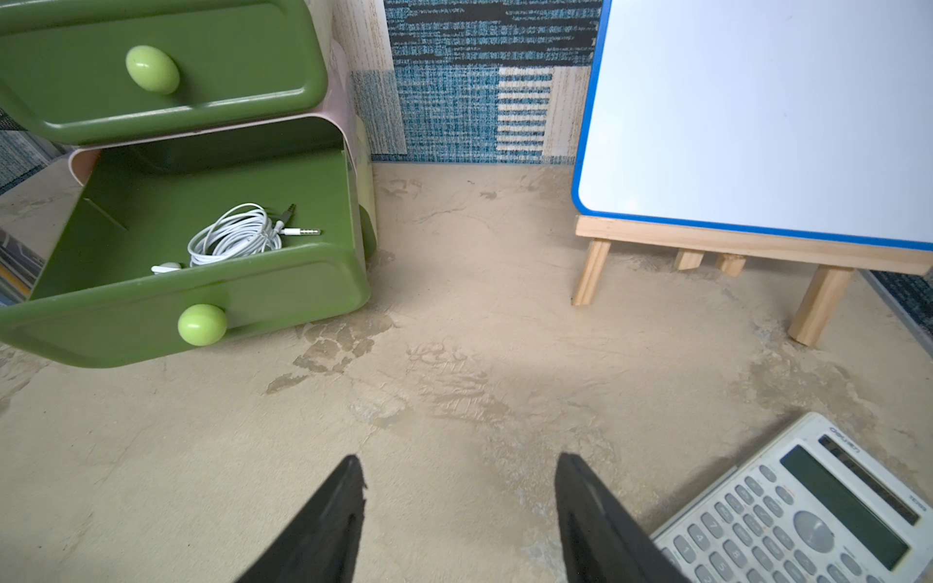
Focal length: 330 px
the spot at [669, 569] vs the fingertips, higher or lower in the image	Lower.
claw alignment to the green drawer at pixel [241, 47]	146 millimetres to the left, 124 millimetres up.
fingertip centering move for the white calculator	206 millimetres to the right, 113 millimetres down.
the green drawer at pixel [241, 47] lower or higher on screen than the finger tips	Higher.
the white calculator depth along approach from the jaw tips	58 millimetres.
